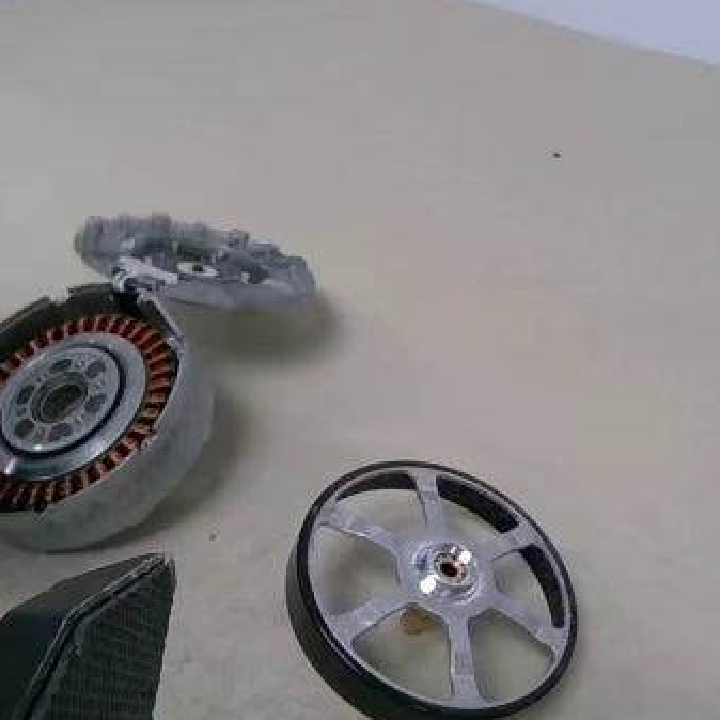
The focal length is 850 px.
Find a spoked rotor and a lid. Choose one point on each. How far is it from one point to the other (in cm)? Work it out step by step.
Spoked rotor: at (432, 595), depth ~ 24.8 cm
Lid: at (195, 259), depth ~ 30.1 cm
Offset across the image ~ 13.9 cm
Depth offset = 30.1 - 24.8 = 5.3 cm
Distance = sqrt(offset across the image**2 + depth offset**2) = sqrt(13.9**2 + 5.3**2) = 14.9 cm
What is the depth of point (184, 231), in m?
0.300
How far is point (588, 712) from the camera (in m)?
0.237
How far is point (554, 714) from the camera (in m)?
0.237
